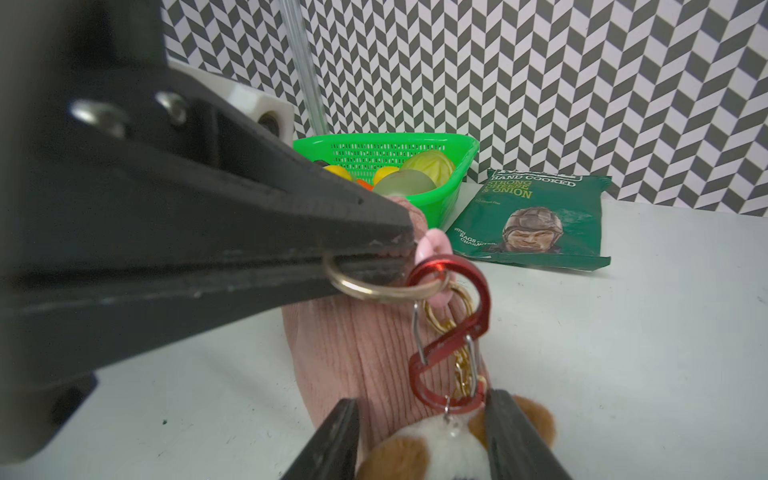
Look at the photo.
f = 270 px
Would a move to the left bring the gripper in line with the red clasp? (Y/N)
N.
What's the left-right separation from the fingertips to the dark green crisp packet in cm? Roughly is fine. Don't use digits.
Right by fifteen centimetres.
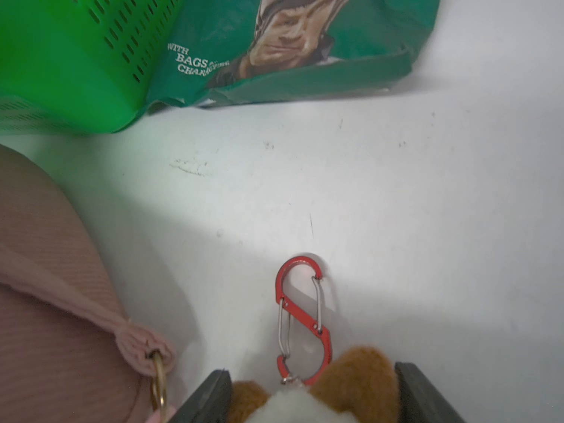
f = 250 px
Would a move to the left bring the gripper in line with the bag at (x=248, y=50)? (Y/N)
Y.
